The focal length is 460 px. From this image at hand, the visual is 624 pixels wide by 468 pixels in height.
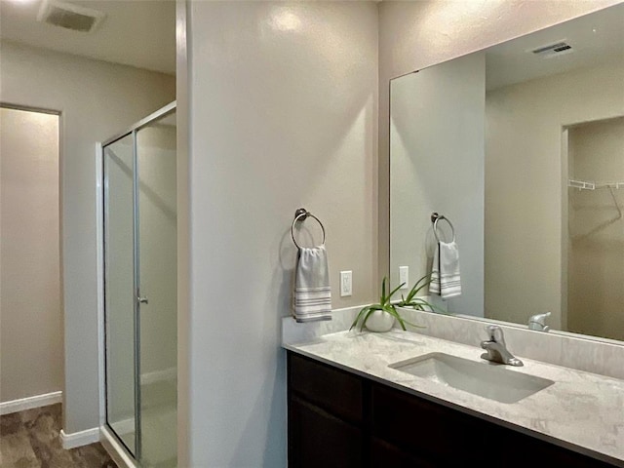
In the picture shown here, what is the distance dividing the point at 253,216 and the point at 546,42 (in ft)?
4.13

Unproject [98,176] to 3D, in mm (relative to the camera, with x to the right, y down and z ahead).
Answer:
(-1337, -358, 2887)

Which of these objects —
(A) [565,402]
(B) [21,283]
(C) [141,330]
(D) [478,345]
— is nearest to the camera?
(A) [565,402]

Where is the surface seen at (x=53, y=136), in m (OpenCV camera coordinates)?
(-2.00, -0.76, 3.55)

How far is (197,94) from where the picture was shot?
1.68 m

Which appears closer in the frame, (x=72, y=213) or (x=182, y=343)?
(x=182, y=343)

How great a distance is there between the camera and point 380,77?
2.23 m

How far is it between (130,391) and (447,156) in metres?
2.16

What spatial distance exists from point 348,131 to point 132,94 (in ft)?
5.53

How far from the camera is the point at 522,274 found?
1796mm

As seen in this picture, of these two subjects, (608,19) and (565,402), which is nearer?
(565,402)

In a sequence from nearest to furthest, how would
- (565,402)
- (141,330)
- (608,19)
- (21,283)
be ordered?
(565,402) → (608,19) → (141,330) → (21,283)

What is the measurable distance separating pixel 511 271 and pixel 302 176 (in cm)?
93

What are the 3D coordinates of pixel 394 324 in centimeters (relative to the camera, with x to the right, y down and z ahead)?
(39, 42, 216)

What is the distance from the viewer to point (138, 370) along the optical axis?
8.27 feet

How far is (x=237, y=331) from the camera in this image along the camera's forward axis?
1784mm

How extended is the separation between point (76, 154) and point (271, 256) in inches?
66.0

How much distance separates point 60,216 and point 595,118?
283cm

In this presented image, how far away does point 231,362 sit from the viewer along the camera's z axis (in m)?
1.77

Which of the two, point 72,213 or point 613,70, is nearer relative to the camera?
point 613,70

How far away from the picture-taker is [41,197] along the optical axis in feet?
11.6

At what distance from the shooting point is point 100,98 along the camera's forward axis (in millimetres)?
2906

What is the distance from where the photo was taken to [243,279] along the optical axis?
1.80 m
